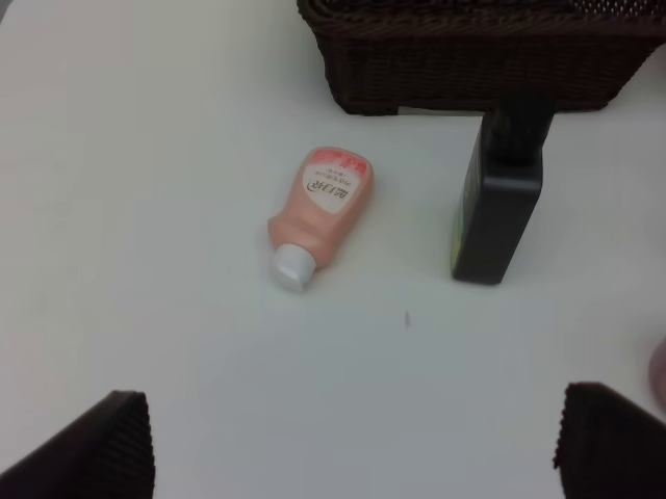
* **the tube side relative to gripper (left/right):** Left.
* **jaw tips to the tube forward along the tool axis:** 30.1 cm.
